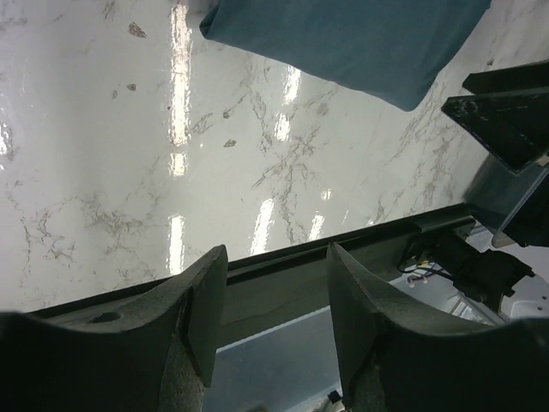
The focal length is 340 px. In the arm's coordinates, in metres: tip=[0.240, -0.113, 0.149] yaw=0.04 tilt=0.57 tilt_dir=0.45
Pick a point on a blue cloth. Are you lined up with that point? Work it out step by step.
Blue cloth: pixel (386, 49)
Where the gripper would land: (179, 129)
Error right in the picture ≈ 0.174 m
Error up in the picture ≈ 0.039 m
Picture right, in the arm's axes = (cos(yaw), sin(yaw)) = (cos(0.04), sin(0.04)) = (0.999, 0.040)
Picture up, in the arm's axes = (-sin(yaw), cos(yaw)) = (-0.040, 0.999)
Move = error right × picture right + error up × picture up = 0.174 × (0.999, 0.040) + 0.039 × (-0.040, 0.999) = (0.172, 0.046) m
New position = tip + move = (0.240, -0.113) + (0.172, 0.046) = (0.412, -0.067) m
Distance to move = √(0.172² + 0.046²) = 0.178 m
Lined up (within 0.02 m)? 0.178 ≥ 0.02, so no
